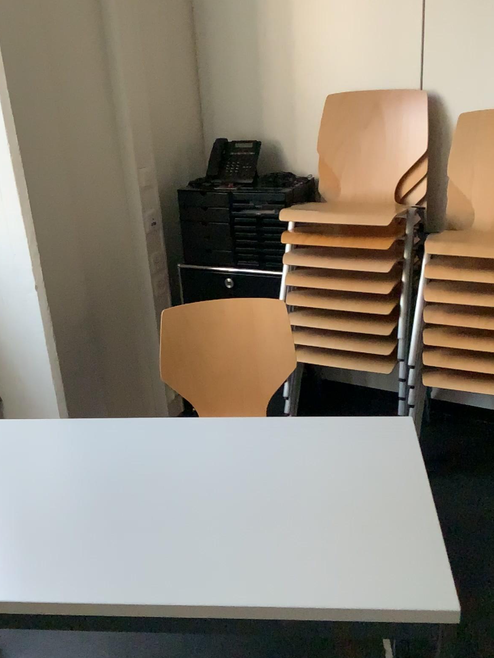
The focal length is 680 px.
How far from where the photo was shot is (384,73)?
261 cm

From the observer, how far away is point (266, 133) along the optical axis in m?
2.94

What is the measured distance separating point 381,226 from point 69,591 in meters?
1.64

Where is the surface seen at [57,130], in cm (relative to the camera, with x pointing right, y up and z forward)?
(-66, 69, 238)

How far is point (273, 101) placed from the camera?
2.88 meters

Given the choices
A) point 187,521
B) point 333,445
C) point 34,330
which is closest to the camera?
point 187,521

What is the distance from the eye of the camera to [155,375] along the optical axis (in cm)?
317

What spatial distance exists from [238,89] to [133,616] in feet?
7.85

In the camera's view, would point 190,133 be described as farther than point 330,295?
Yes

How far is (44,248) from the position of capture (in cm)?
238

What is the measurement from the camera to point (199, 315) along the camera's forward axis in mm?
2161

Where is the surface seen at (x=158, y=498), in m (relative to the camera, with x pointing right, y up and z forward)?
(-0.17, -0.34, 1.34)

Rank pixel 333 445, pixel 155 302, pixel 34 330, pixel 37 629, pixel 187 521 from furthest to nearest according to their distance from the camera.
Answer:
pixel 155 302 > pixel 34 330 > pixel 37 629 > pixel 333 445 > pixel 187 521

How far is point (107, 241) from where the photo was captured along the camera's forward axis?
2735 millimetres

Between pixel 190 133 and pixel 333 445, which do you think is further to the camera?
pixel 190 133

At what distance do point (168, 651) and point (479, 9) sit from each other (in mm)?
2333

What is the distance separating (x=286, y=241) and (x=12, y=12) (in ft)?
3.74

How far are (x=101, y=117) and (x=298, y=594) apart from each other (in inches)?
80.3

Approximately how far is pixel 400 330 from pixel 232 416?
705 mm

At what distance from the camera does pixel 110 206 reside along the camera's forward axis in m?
2.71

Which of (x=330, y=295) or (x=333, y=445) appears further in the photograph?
(x=330, y=295)

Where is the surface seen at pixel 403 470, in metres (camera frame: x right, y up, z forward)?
(0.32, -0.29, 1.36)

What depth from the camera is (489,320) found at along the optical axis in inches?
87.0
